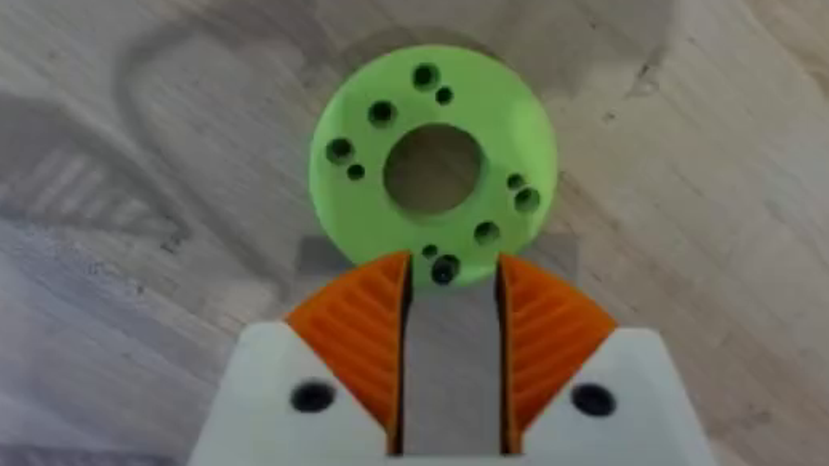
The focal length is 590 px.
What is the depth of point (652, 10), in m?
0.210
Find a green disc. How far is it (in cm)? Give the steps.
Location: (431, 84)
Opposite edges: (321, 119), (548, 209)
Size in pixels = sqrt((548 - 321)**2 + (209 - 119)**2) = 244 px
Physical size ~ 8.6 cm
Depth = focal length * physical size / size in pixels = 590 * 8.6 / 244 = 20.8 cm
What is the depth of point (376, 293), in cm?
15.7
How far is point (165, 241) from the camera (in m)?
0.219
